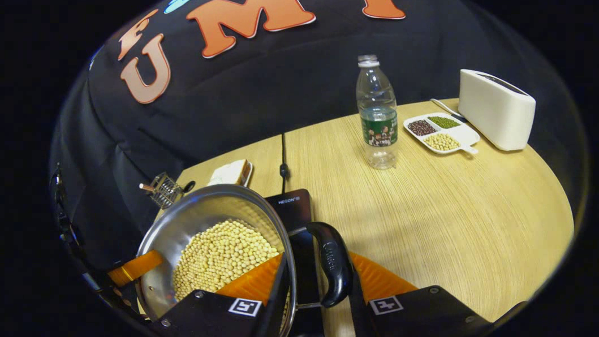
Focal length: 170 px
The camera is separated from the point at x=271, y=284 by 0.087 m.
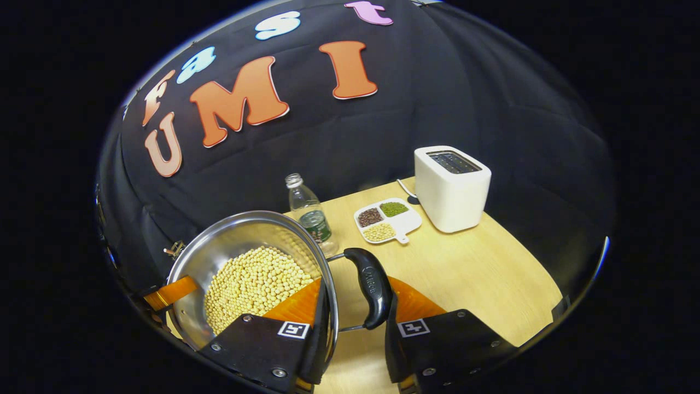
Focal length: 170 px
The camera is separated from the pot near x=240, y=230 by 0.204 m.
